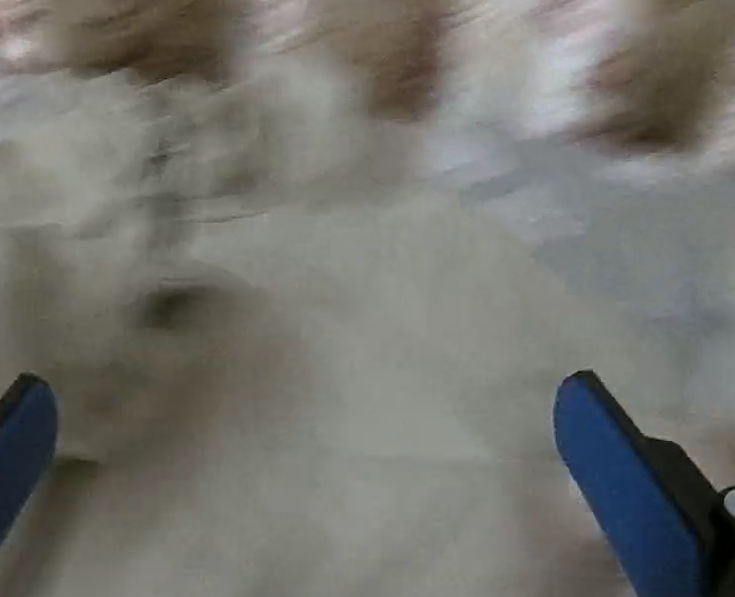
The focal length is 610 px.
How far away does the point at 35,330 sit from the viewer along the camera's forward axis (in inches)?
11.13

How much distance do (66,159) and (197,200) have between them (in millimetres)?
112

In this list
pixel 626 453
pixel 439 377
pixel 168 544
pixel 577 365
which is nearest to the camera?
pixel 626 453

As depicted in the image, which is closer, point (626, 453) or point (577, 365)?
point (626, 453)

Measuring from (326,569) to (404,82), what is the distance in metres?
0.458

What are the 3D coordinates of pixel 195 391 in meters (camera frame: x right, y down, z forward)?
(-0.080, 0.046, 0.280)

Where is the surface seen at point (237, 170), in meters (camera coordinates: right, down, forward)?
(-0.078, -0.076, 0.354)

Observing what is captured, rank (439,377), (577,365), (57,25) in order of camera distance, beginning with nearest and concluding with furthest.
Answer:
(439,377)
(577,365)
(57,25)

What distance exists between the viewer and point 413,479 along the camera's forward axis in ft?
0.824

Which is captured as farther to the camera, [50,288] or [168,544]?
[50,288]

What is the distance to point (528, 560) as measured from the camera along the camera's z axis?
9.80 inches

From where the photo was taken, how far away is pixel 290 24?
1.509ft

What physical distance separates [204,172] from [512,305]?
0.651ft

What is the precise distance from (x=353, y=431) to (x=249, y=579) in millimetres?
81

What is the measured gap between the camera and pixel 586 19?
1.313 ft

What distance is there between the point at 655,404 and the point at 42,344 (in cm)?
32.9

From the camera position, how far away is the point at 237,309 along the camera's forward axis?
31.2 cm

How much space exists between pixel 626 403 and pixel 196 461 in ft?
0.731

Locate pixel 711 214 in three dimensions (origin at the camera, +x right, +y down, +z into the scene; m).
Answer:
(0.285, -0.057, 0.441)

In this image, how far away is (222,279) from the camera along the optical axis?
12.70 inches

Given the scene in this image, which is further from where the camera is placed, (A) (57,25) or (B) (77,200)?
(A) (57,25)

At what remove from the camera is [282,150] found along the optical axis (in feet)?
1.190

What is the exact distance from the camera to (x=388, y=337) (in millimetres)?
300
